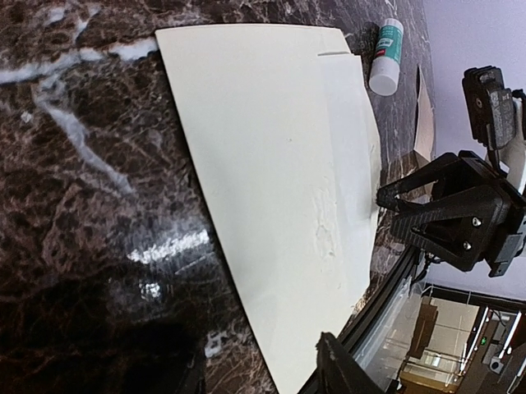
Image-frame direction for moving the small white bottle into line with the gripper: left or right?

Left

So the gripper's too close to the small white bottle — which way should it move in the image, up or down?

Down

